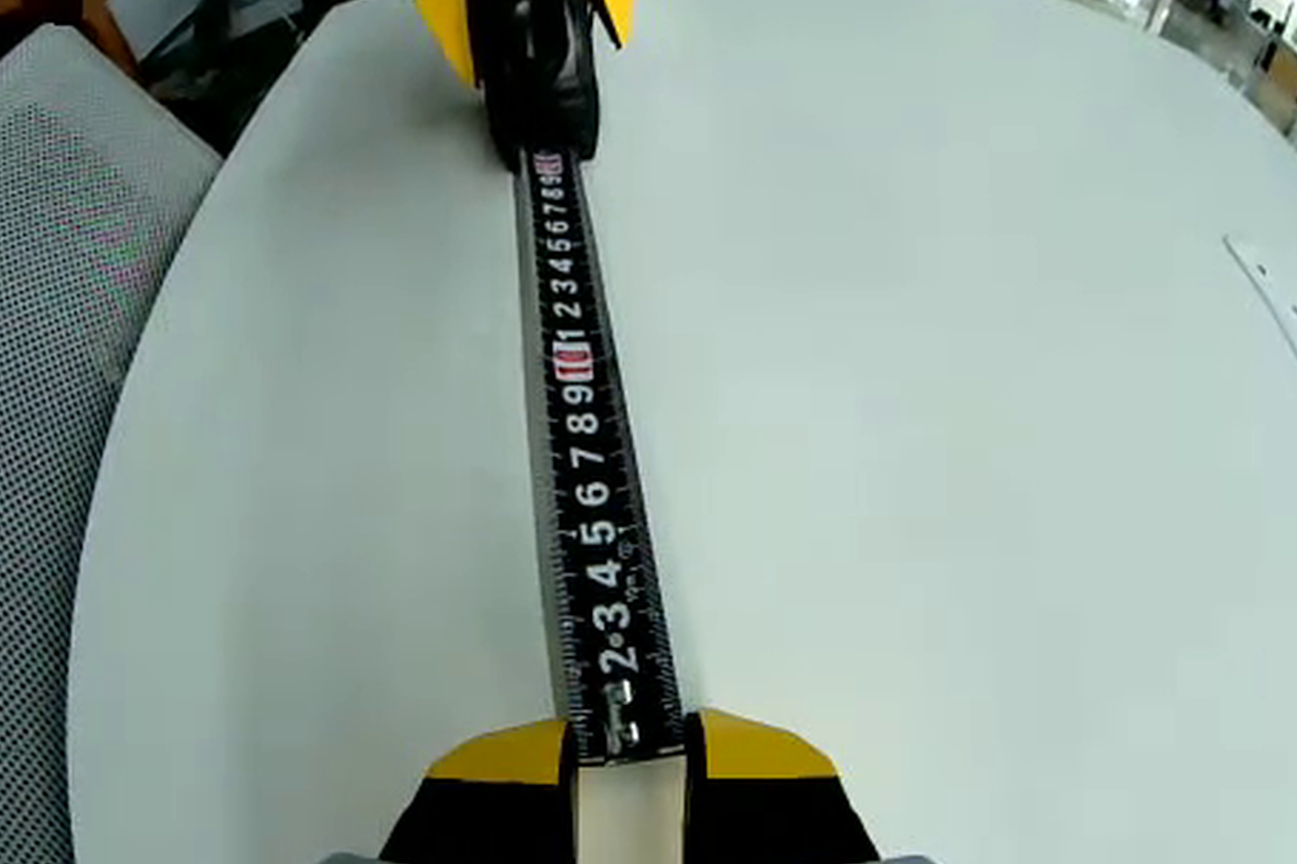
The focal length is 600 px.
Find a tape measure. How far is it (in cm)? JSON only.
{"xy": [622, 708], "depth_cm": 11.4}
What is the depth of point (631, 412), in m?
0.16
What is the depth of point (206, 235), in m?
0.22
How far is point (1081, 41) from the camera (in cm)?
31.9
